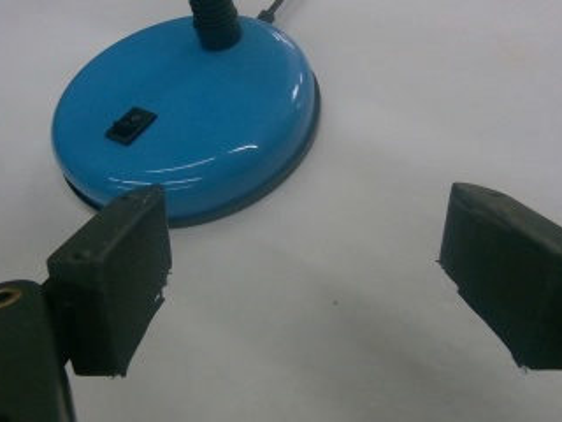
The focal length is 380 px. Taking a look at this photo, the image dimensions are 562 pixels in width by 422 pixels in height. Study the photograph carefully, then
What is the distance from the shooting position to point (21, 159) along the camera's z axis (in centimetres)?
21.2

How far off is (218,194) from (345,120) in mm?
79

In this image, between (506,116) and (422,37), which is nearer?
(506,116)

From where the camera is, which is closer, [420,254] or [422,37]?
[420,254]

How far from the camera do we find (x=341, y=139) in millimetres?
190

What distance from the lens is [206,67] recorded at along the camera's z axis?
196 millimetres

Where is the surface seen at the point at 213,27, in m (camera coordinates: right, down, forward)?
(-0.035, -0.094, 0.194)

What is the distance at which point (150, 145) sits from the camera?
0.561 feet

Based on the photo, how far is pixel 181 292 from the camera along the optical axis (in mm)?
155

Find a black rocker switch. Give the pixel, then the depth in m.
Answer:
(129, 125), 0.177 m

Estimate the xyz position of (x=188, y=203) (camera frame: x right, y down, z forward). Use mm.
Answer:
(-40, -3, 164)

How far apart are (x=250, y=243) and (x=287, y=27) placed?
0.161m

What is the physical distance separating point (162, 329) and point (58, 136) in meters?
0.109

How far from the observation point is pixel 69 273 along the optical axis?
0.066 m

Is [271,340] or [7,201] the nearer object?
[271,340]

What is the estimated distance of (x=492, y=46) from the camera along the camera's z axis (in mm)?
215

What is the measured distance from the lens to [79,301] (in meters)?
0.067

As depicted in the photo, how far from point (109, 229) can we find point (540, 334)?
0.282ft
